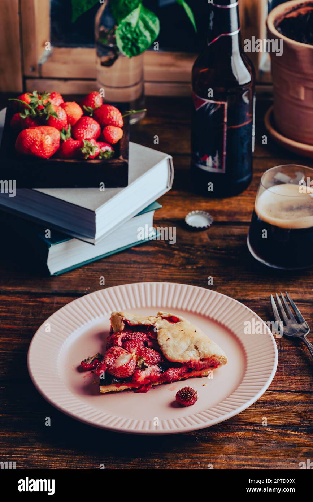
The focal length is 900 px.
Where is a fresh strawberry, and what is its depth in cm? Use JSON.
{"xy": [38, 141], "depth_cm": 103.0}
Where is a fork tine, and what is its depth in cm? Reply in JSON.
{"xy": [275, 310], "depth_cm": 100.4}
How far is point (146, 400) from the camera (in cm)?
89.6
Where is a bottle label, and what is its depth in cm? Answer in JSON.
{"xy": [224, 135], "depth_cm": 112.4}
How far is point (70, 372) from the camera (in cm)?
92.6
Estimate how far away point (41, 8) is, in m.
1.351
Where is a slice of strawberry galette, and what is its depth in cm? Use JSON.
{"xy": [155, 352], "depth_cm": 92.4}
